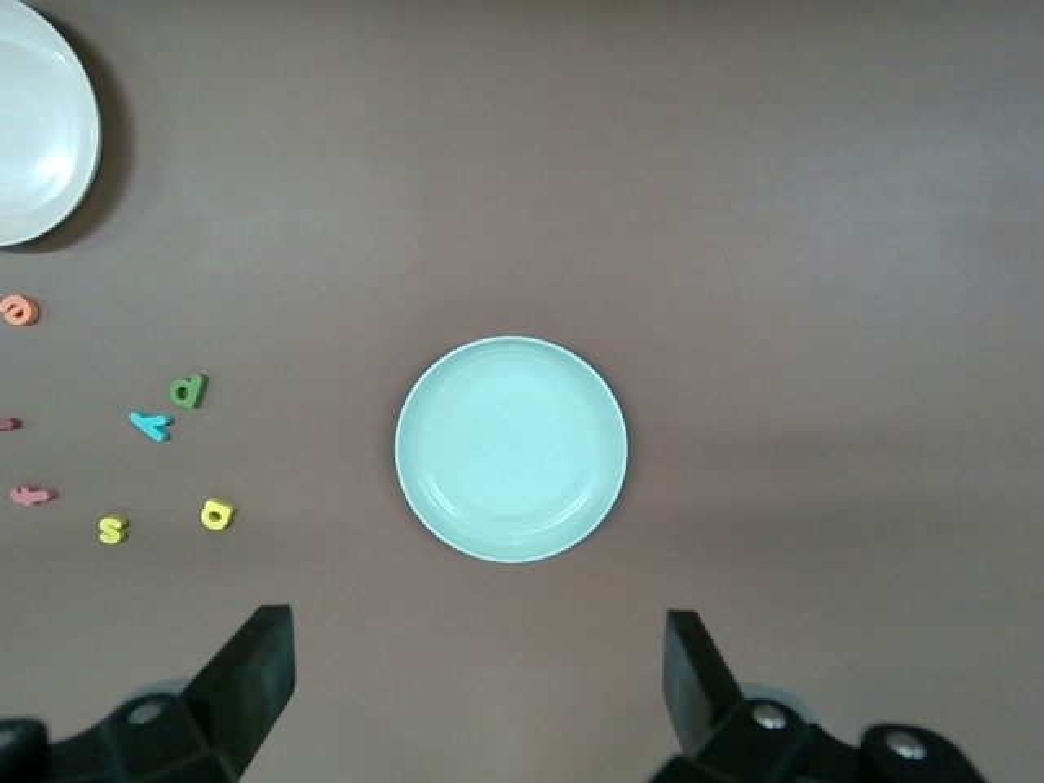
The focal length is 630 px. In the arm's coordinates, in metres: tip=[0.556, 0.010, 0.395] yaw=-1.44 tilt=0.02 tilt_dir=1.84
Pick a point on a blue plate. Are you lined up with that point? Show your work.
Blue plate: at (513, 433)
Where the gripper would land: (517, 409)
Offset right in the image ~ -0.004 m
Offset up in the image ~ -0.021 m
Image right, in the arm's axes = (cos(yaw), sin(yaw)) = (cos(-1.44), sin(-1.44)) = (0.130, -0.991)
Image up, in the arm's axes = (-sin(yaw), cos(yaw)) = (0.991, 0.130)
Move = offset right * image right + offset up * image up = -0.004 * (0.130, -0.991) + (-0.021) * (0.991, 0.130) = (-0.021, 0.001) m
Target = tip + move = (0.556, 0.010) + (-0.021, 0.001) = (0.535, 0.011) m
Length of the move = sqrt((-0.021)**2 + 0.001**2) = 0.021 m
Lined up (within 0.02 m)? 0.021 >= 0.02, so no
